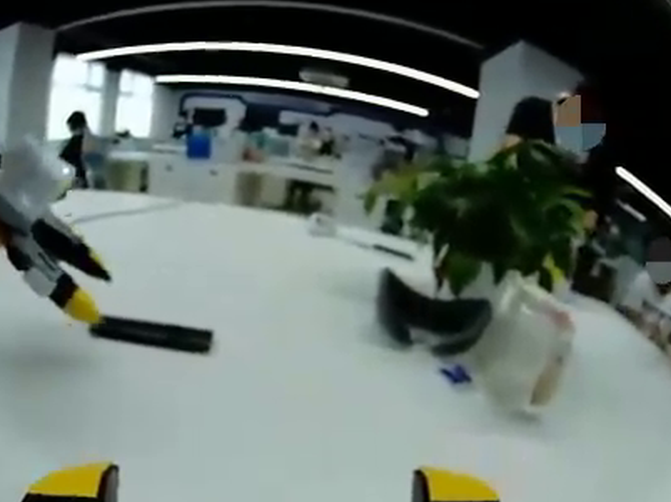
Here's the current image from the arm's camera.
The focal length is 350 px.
The vector from the remote control @ column 154, row 334 to the table @ column 276, row 421 has a length of 18 centimetres.
The camera is separated from the remote control @ column 154, row 334 by 35 centimetres.
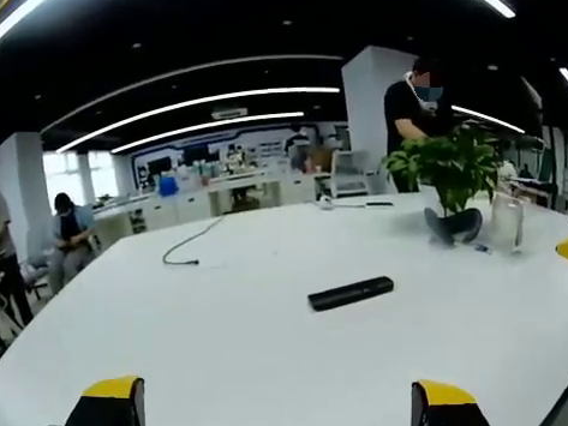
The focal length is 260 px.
The vector from the surface at column 107, row 288 to the black remote control @ column 351, row 293 has a length of 60 centimetres.
The camera is separated from the white table @ column 244, row 343 by 31 centimetres.
